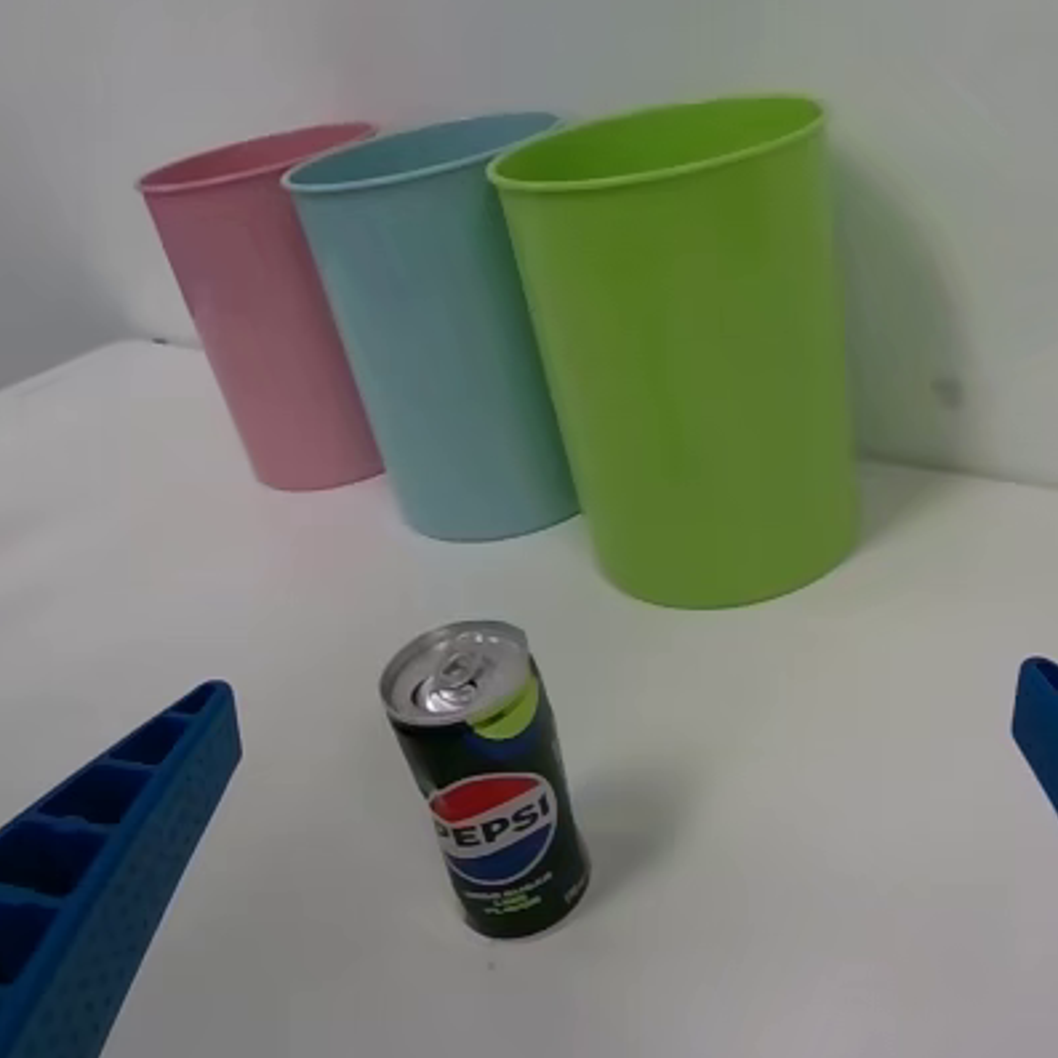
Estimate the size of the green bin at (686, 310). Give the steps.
True size: about 26.5 cm
Edge pixels: (652, 107), (708, 605)
Apparent size = sqrt((708 - 652)^2 + (605 - 107)^2) = 501 px
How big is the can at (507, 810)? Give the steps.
True size: about 11.1 cm
Edge pixels: (439, 630), (551, 924)
Apparent size = sqrt((551 - 439)^2 + (924 - 630)^2) = 315 px
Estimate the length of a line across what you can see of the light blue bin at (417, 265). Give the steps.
True size: about 26.0 cm
Edge pixels: (421, 130), (438, 537)
Apparent size = sqrt((438 - 421)^2 + (537 - 130)^2) = 407 px
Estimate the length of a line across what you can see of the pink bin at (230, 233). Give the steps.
True size: about 25.3 cm
Edge pixels: (256, 141), (262, 482)
Apparent size = sqrt((262 - 256)^2 + (482 - 141)^2) = 341 px
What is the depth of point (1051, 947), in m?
0.330
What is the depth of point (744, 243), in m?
0.446
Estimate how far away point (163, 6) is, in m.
0.845
